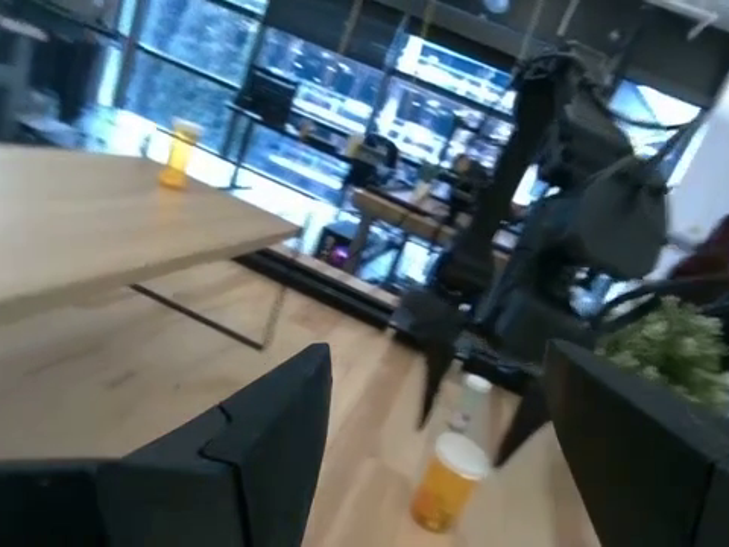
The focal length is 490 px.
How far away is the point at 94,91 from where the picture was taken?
4180mm

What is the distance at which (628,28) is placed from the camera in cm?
358.7

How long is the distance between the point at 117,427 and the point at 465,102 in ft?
12.622

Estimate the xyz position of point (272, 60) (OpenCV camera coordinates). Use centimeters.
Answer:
(-75.3, -176.3, 411.2)

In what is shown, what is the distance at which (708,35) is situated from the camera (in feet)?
11.289

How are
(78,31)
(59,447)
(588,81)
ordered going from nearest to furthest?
1. (59,447)
2. (588,81)
3. (78,31)

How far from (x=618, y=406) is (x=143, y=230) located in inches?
13.14

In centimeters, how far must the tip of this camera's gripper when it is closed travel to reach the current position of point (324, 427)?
2.9

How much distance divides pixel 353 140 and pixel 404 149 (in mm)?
422

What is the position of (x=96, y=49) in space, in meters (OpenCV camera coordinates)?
(-2.142, -1.795, 4.049)

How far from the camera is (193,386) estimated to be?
1.478ft

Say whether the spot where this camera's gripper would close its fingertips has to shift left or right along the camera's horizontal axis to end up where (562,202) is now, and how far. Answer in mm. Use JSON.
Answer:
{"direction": "right", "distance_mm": 119}

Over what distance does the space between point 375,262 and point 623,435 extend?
9.228 ft

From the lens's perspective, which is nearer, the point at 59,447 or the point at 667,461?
the point at 667,461

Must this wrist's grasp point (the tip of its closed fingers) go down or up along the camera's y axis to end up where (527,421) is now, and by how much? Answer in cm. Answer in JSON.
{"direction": "down", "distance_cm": 9.6}

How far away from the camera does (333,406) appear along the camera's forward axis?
1.649 feet

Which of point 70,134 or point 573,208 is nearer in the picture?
point 573,208

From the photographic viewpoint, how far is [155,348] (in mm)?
484

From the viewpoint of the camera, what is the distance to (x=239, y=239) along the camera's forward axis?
0.404m

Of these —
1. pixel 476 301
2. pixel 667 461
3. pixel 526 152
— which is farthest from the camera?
pixel 476 301

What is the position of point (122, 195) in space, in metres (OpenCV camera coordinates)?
(-0.188, -0.061, 0.393)

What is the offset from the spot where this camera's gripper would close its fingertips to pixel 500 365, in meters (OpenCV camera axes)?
(0.183, 0.114, 0.600)

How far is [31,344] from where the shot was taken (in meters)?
0.426

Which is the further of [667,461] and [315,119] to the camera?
[315,119]

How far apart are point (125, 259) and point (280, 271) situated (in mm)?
488

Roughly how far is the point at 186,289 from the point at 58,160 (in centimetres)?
24.4

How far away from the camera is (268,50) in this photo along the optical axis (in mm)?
4111
